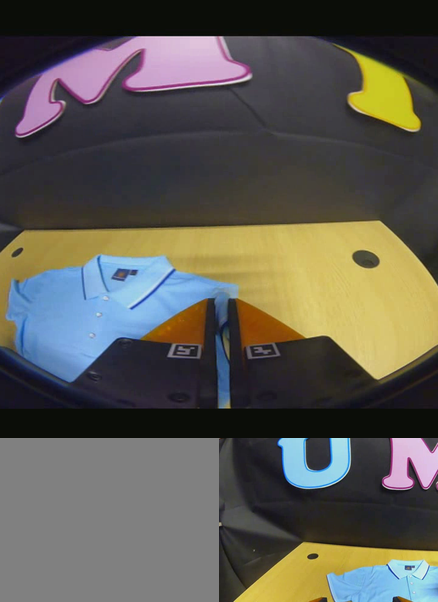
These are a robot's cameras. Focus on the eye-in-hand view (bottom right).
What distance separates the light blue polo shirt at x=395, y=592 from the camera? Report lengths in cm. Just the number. 33.0
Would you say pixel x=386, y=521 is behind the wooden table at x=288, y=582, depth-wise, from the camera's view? yes
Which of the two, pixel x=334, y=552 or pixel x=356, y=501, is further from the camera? pixel x=334, y=552
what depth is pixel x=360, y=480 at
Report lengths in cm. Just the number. 47.1
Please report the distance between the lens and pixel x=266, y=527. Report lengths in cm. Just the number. 71.2
